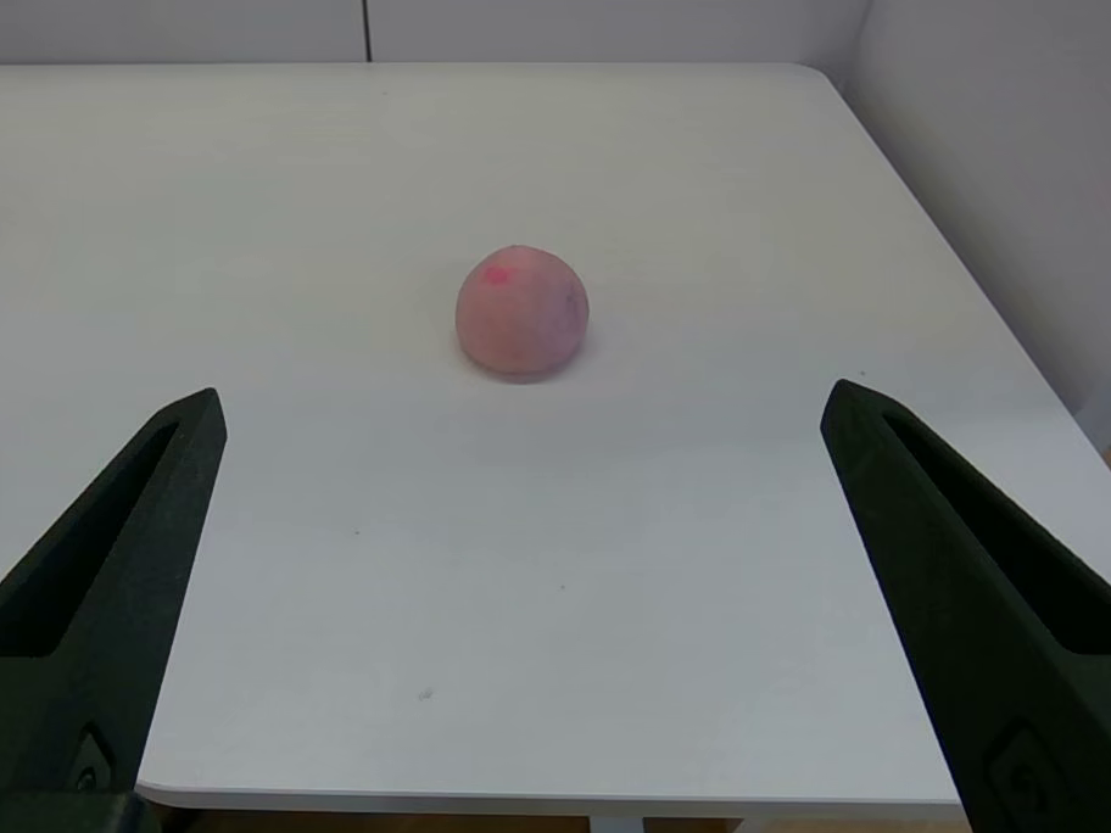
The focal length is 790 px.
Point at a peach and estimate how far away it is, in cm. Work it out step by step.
Location: (521, 314)
Edge pixels: (456, 311), (587, 311)
Size in the image = 587 - 456 = 131 px
Physical size ≈ 6.0 cm
Distance from the camera = focal length * physical size / size in the image = 790 * 6.0 / 131 = 36.2 cm
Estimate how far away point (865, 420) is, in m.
0.109
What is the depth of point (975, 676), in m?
0.084
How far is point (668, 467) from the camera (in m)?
0.324
